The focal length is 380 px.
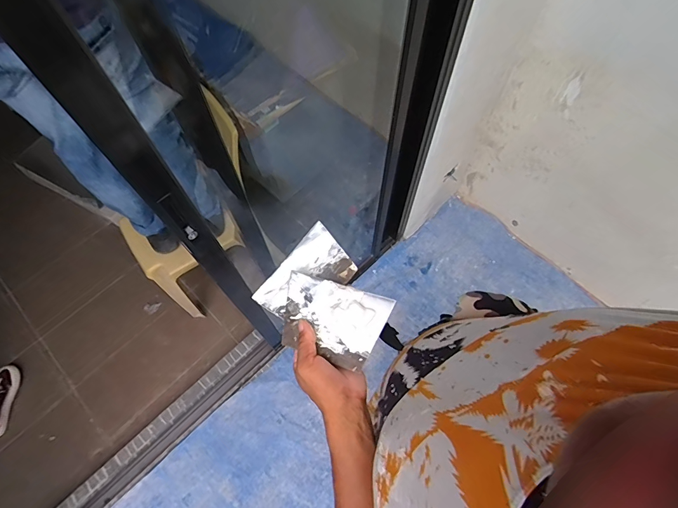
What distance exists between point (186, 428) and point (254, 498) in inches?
15.20

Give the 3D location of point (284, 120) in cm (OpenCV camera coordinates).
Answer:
(-32.4, -78.9, 221.4)

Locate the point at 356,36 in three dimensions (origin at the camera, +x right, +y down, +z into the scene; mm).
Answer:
(76, -941, 1623)

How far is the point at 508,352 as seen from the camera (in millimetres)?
312

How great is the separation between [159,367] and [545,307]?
1.83 m

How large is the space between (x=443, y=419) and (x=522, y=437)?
6.7 cm

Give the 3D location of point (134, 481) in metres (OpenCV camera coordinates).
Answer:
(-0.792, 0.881, 1.456)

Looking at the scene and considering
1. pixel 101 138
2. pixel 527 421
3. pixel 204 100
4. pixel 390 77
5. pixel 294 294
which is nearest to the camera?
pixel 527 421

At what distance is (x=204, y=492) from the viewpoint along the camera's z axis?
1424 mm

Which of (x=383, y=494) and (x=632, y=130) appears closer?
(x=383, y=494)

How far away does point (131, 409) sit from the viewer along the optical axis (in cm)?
170.8

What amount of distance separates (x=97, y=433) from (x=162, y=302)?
624 millimetres

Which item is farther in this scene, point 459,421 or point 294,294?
point 294,294

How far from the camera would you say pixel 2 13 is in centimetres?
29.4

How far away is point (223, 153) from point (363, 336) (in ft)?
3.26

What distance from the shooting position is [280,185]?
6.601 feet

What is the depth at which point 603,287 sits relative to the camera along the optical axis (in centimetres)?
180.2

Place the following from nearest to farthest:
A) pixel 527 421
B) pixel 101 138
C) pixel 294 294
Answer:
pixel 527 421, pixel 101 138, pixel 294 294

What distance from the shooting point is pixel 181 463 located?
1464 millimetres

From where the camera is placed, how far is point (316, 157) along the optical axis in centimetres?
216.7

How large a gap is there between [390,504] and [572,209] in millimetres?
1649

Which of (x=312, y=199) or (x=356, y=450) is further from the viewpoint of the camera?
(x=312, y=199)

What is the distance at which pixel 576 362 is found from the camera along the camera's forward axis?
0.25 m
